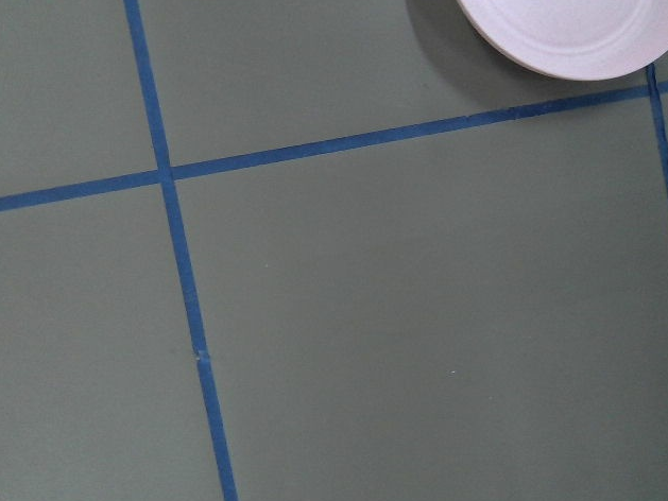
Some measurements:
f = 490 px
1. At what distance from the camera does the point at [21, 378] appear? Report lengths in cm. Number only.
35.7
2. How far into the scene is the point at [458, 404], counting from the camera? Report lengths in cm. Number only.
40.1
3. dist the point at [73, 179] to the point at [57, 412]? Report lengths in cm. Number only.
17.1
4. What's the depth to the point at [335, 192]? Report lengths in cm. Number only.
38.9
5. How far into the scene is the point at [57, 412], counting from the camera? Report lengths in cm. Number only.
36.0
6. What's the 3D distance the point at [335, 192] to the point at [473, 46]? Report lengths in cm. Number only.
16.7
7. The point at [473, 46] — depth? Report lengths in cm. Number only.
40.5
